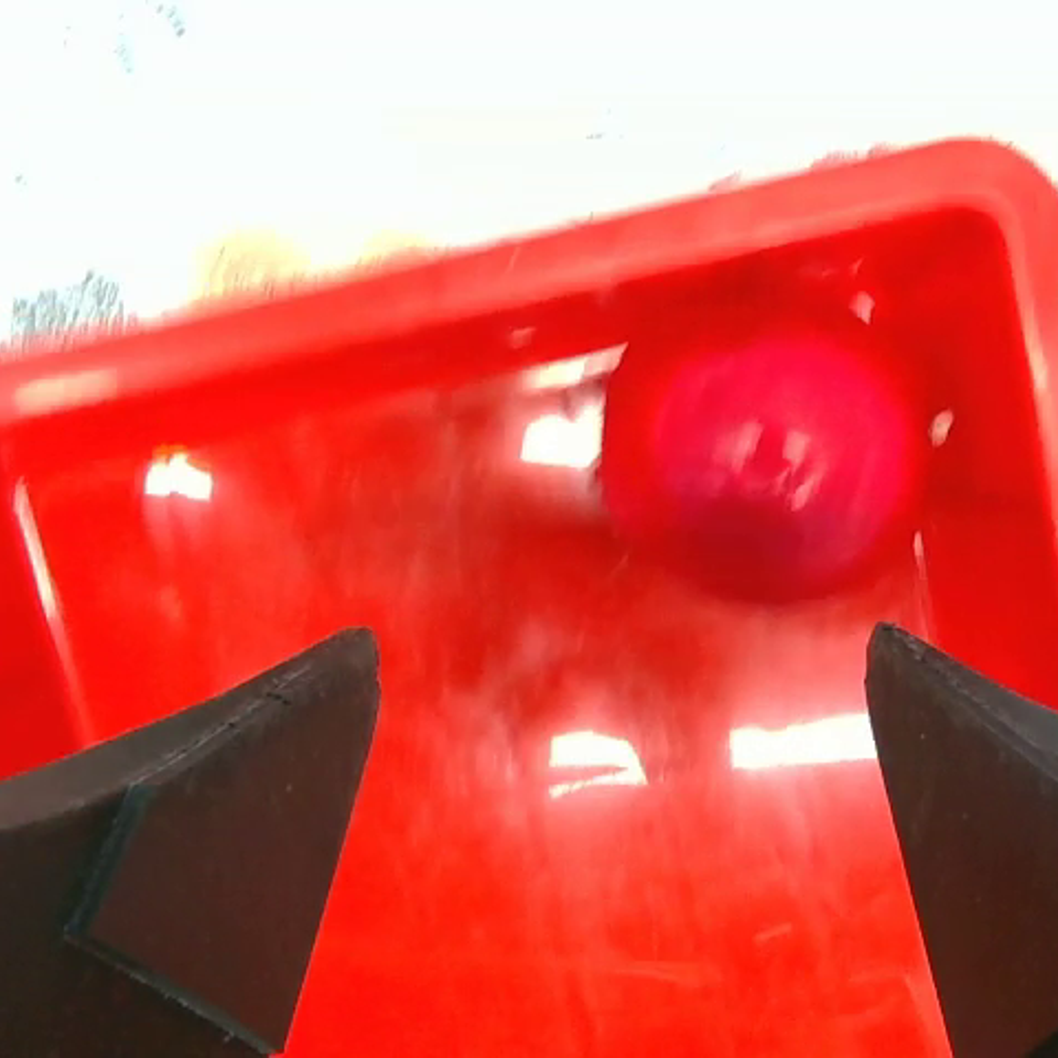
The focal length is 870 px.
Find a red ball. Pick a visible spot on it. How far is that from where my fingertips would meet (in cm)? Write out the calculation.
Where the fingertips would meet: at (620, 650), depth ≈ 14.9 cm
Red ball: at (768, 446), depth ≈ 17.4 cm
Forward = object depth − fingertip depth = 17.4 − 14.9 = 2.5 cm
Right of the fingertips ≈ 2.9 cm
Down from the fingertips ≈ -3.8 cm
Distance = √(forward² + right² + down²) = √(2.5² + 2.9² + (-3.8)²) = 5.4 cm
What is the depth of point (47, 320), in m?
0.25
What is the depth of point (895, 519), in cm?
18.2
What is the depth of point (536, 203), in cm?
24.0
